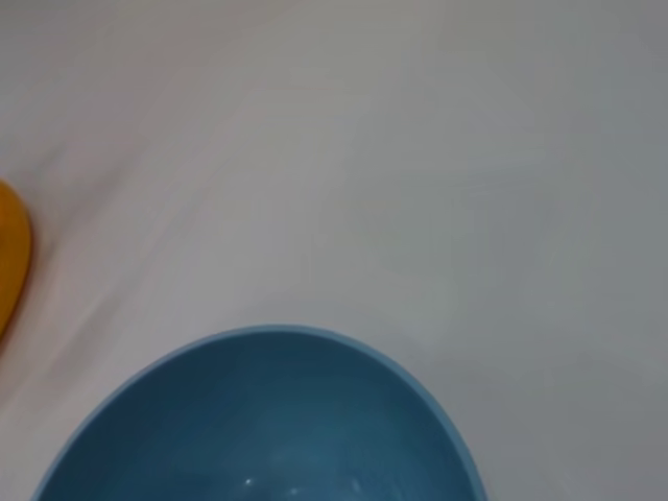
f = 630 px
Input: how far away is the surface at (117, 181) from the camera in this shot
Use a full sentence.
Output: The surface at (117, 181) is at a depth of 0.407 m.
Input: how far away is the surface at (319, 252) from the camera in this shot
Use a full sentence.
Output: The surface at (319, 252) is at a depth of 0.329 m.
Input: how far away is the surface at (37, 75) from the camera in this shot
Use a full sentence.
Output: The surface at (37, 75) is at a depth of 0.518 m.
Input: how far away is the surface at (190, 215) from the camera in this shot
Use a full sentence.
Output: The surface at (190, 215) is at a depth of 0.370 m.
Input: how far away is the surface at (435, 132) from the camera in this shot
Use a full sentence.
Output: The surface at (435, 132) is at a depth of 0.365 m.
